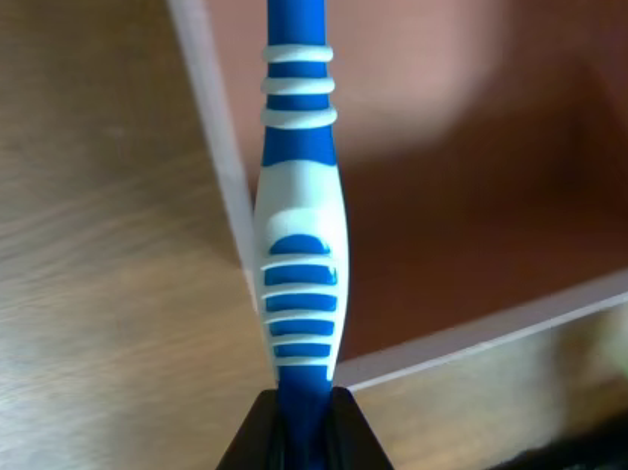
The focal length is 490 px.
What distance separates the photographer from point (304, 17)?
0.240ft

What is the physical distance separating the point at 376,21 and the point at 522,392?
1.007 ft

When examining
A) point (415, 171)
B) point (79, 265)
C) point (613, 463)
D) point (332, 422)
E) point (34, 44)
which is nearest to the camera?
point (332, 422)

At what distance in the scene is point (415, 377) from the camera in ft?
1.11

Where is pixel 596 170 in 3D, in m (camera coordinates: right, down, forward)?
(0.151, -0.035, 0.262)

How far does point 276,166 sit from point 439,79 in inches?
7.25

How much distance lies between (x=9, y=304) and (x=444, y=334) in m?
0.20

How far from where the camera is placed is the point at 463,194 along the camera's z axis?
272mm

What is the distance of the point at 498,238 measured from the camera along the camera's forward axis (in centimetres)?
26.0

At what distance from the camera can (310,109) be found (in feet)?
0.24

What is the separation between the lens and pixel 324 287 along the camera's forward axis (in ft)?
0.26

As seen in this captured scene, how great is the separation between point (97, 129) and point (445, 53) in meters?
0.16

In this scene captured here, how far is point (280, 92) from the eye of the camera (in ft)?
0.24

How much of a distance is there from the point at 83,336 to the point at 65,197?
79 millimetres

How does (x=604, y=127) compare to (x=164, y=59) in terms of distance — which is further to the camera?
(x=604, y=127)

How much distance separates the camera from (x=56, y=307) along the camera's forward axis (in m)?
0.24

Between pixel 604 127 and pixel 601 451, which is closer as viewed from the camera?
pixel 604 127

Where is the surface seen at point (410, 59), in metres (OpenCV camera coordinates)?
(0.044, -0.081, 0.227)

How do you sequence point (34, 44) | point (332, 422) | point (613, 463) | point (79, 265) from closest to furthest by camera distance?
point (332, 422)
point (34, 44)
point (79, 265)
point (613, 463)

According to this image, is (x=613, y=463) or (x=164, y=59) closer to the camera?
(x=164, y=59)

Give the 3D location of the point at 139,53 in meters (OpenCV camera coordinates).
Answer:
(-0.070, -0.073, 0.196)

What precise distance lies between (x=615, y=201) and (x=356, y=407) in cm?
23.3

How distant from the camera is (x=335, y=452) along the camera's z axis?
6.9cm
